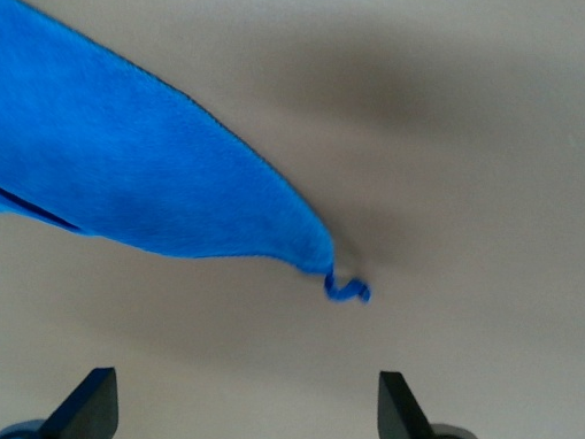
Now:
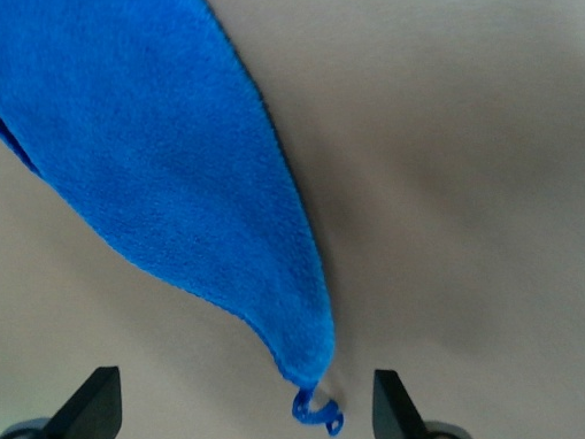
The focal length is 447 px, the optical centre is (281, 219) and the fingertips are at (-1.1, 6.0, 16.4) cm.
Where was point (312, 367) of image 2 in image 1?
[320, 254]
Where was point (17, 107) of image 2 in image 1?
[44, 191]
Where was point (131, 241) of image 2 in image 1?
[159, 239]
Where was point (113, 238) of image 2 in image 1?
[146, 243]
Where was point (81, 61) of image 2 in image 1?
[68, 140]
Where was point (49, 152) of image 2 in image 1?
[78, 209]
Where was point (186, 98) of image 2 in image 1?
[144, 123]
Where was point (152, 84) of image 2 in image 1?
[118, 127]
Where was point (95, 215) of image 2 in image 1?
[127, 233]
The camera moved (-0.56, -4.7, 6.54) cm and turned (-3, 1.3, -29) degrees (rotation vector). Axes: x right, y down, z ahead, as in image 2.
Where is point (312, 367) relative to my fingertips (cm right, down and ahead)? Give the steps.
Same point in image 1: (320, 254)
Lens distortion: small
Corrected for the turn = (320, 254) rotated by (3, -1.3, 29) degrees = (294, 243)
Shift in y = 243 − 367 = -124 px
Pixels from centre = 243 − 219 = 24 px
Depth = (focal length × move down − pixels from centre × move ahead) / shift = (447 × (-4.7) − 24 × 6.54) / (-124) = (-2100.9 − 156.96) / (-124) = -2257.86 / (-124) = 18.2 cm
Right of the camera = (x − centre x) × depth / focal length = (312 − 281) × 18.2 / 447 = 1.3 cm
Down from the camera = (y − centre y) × depth / focal length = (367 − 219) × 18.2 / 447 = 6.0 cm
From the fingertips = (right, down, depth) − fingertips = (1.3, 6.0, 18.2) − (-1.1, 6.0, 16.4) = (2.4, 0.0, 1.8) cm
Is that point where the fingertips would close? no
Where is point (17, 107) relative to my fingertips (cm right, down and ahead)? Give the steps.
Same point in image 1: (44, 191)
Lens distortion: small
Corrected for the turn = (44, 191) rotated by (3, -1.3, 29) degrees = (79, 51)
Shift in x = 79 − 17 = 62 px
Pixels from centre = 79 − 281 = -202 px
Depth = (focal length × move right − pixels from centre × move ahead) / shift = (447 × (-0.56) − (-202) × 6.54) / 62 = (-250.32 − (-1321.08)) / 62 = 1070.76 / 62 = 17.3 cm
Right of the camera = (x − centre x) × depth / focal length = (17 − 281) × 17.3 / 447 = -10.2 cm
Down from the camera = (y − centre y) × depth / focal length = (107 − 219) × 17.3 / 447 = -4.3 cm
From the fingertips = (right, down, depth) − fingertips = (-10.2, -4.3, 17.3) − (-1.1, 6.0, 16.4) = (-9.1, -10.3, 0.9) cm
Is that point where the fingertips would close? no
